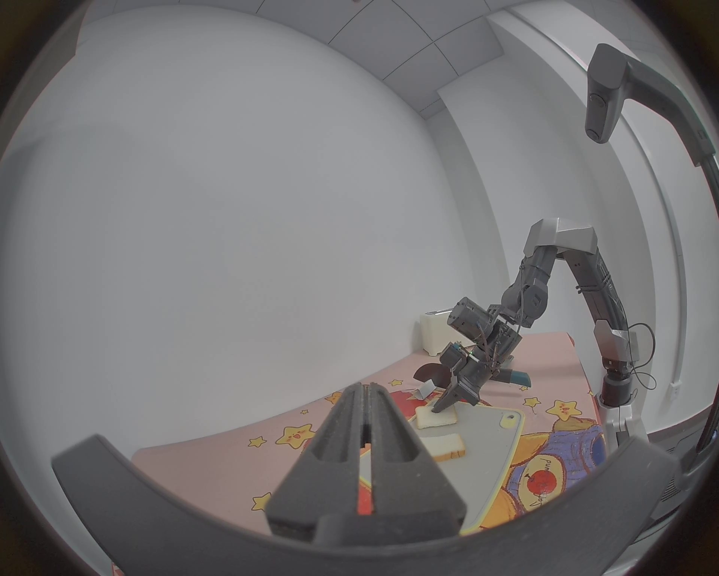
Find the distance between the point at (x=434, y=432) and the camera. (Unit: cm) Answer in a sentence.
The camera is separated from the point at (x=434, y=432) by 29.0 cm.
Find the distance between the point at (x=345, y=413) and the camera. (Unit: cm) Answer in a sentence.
The camera is separated from the point at (x=345, y=413) by 6.7 cm.
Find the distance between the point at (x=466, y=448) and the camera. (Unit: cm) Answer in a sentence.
The camera is separated from the point at (x=466, y=448) by 23.2 cm.
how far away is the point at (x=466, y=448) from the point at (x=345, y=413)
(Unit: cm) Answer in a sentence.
The point at (x=345, y=413) and the point at (x=466, y=448) sit about 31.1 cm from each other.
